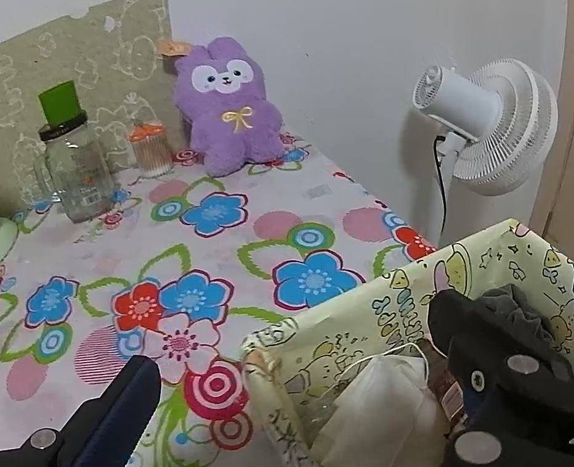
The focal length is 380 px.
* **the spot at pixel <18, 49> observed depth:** 431mm
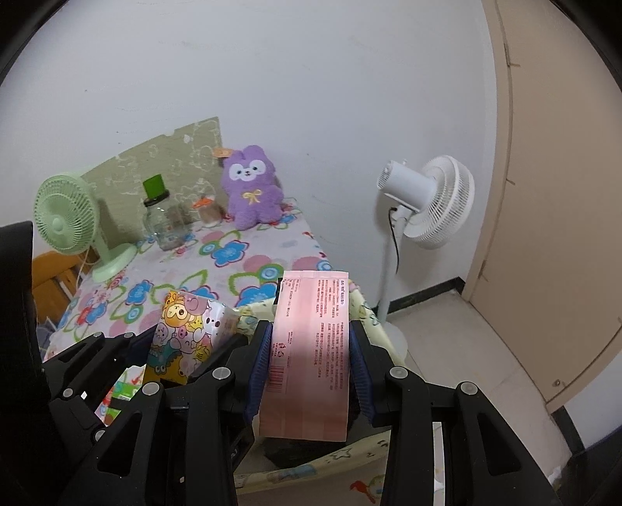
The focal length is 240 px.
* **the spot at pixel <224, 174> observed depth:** 557mm
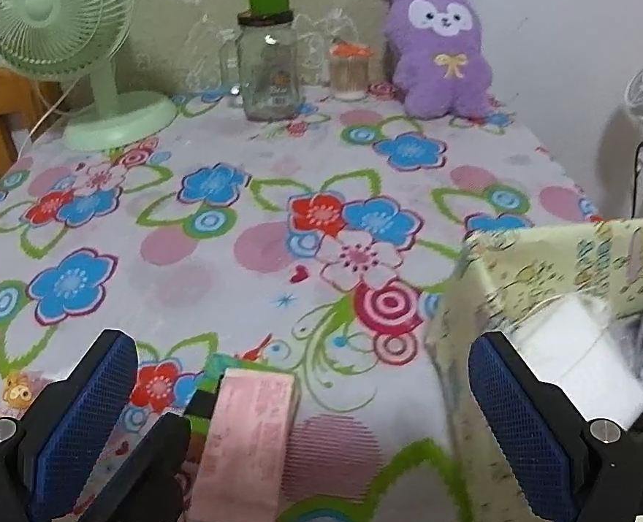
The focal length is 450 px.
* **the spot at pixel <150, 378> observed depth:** 276mm
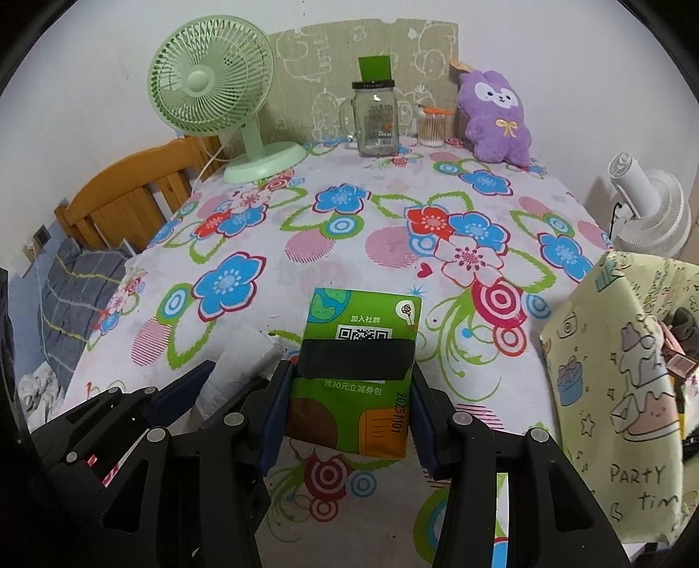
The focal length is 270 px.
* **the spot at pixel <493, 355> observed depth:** 174mm
